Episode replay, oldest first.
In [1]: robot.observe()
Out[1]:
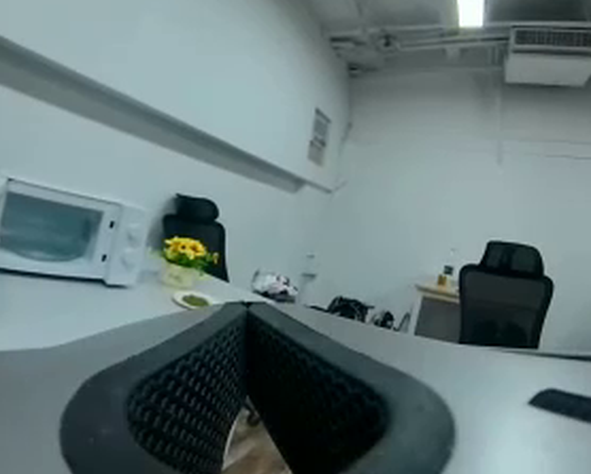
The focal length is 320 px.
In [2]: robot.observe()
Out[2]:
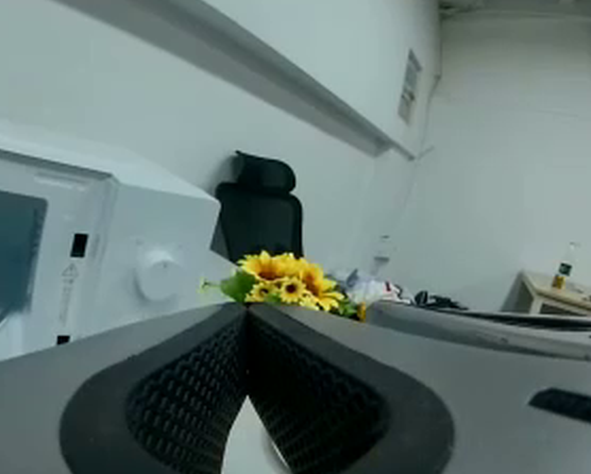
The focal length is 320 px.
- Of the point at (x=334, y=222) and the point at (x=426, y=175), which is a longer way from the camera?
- The point at (x=426, y=175).
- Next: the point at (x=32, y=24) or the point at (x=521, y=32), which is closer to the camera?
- The point at (x=32, y=24).
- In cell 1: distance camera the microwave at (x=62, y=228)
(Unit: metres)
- ~0.81 meters.
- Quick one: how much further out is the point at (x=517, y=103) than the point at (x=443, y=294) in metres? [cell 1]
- ~0.48 meters.
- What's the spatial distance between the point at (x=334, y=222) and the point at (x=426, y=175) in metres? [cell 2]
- ~1.35 meters.
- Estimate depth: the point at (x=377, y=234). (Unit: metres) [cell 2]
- ~3.07 meters.
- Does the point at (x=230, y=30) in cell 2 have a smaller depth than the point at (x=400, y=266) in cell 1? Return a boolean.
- True
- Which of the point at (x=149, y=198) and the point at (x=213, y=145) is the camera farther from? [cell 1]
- The point at (x=213, y=145).
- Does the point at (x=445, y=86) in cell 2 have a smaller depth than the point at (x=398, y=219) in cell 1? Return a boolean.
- True
